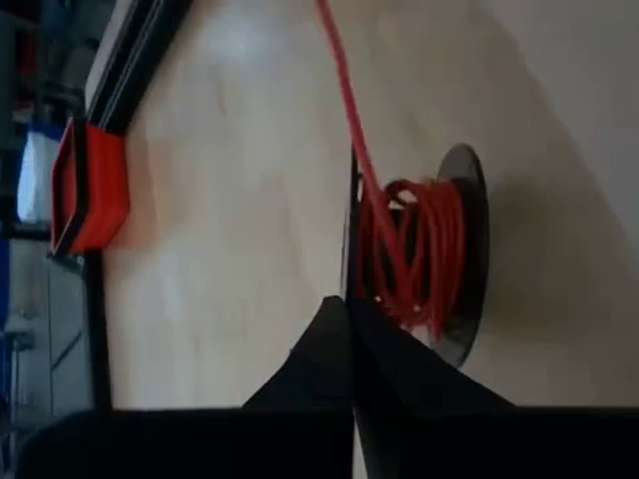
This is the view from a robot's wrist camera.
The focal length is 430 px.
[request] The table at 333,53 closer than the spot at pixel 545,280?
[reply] nope
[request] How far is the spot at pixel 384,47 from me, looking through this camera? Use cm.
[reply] around 19.7 cm
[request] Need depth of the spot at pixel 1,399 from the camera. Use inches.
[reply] around 77.8 in
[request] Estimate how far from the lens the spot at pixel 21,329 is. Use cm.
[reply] around 478.5 cm
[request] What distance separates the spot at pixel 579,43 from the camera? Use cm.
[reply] around 13.7 cm
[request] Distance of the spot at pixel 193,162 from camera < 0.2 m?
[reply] nope
